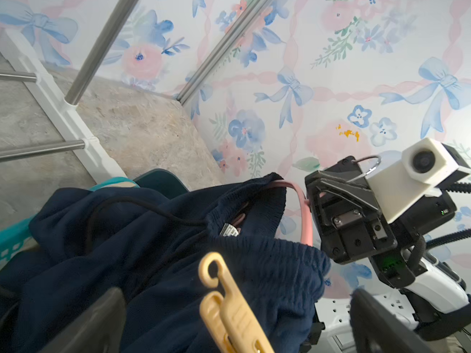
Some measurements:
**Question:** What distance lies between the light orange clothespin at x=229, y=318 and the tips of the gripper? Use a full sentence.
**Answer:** The gap between the jaw tips and the light orange clothespin at x=229, y=318 is about 17mm.

